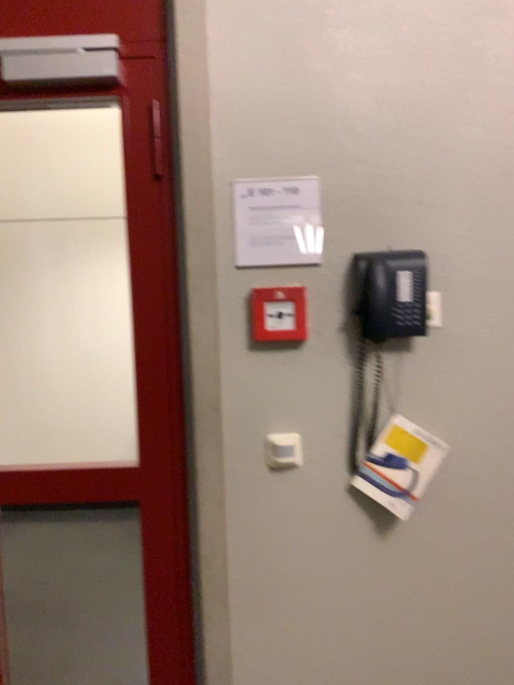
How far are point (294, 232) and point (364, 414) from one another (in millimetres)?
490

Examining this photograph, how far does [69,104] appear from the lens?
1.49 meters

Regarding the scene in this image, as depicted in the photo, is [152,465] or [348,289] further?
[152,465]

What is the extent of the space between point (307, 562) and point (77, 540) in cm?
259

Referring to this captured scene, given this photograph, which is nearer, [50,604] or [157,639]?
[157,639]

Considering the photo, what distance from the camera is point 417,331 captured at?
1439mm

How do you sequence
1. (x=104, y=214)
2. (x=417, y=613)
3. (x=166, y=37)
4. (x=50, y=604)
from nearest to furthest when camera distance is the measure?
(x=166, y=37)
(x=417, y=613)
(x=50, y=604)
(x=104, y=214)

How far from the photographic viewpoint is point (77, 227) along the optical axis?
13.6ft

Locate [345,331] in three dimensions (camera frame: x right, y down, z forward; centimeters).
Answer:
(23, -1, 146)

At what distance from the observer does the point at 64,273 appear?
165 inches

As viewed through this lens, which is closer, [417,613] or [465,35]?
[465,35]

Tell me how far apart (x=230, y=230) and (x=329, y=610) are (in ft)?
3.33

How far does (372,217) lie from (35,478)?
1115 millimetres

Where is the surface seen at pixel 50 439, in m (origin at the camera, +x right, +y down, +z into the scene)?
(-1.51, 0.77, 4.25)

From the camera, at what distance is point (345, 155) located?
1425 millimetres

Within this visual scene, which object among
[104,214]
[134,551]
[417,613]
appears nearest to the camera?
[417,613]

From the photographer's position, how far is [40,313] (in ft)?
13.8

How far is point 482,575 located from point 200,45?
59.9 inches

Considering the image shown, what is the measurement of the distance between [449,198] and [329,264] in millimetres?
342

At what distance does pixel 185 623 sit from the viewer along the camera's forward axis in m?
1.54

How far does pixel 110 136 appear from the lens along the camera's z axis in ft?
13.4

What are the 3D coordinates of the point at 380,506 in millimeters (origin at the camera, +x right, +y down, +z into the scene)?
(319, 438, 1476)

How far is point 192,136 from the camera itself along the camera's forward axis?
1.41 meters
